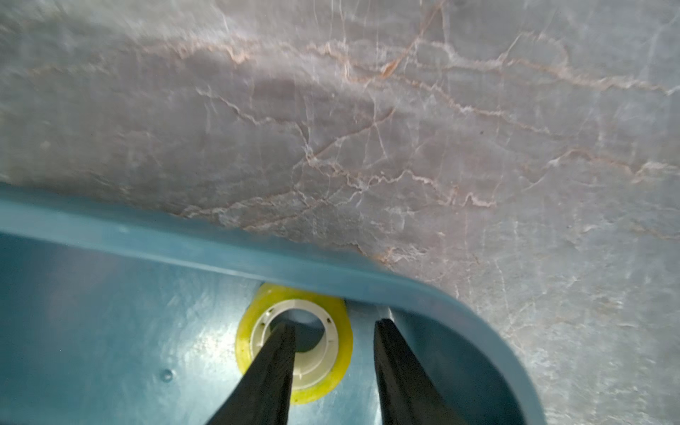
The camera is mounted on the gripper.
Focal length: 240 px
which direction should the robot hand go, and how much, to face the tape roll at <322, 365> straight on
Measure in mm.
=> 6 mm left; 16 mm down
pointing at the yellow roll at <312, 391>: required horizontal and vertical move
Measure in mm.
=> 10 mm left; 24 mm down
